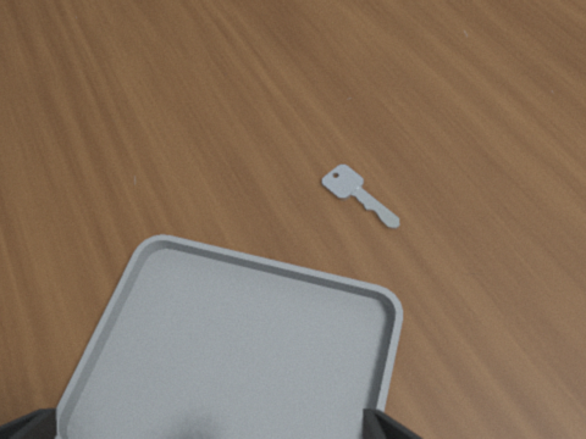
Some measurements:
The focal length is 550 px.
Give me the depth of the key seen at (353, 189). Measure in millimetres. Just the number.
311
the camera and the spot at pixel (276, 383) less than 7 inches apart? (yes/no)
No
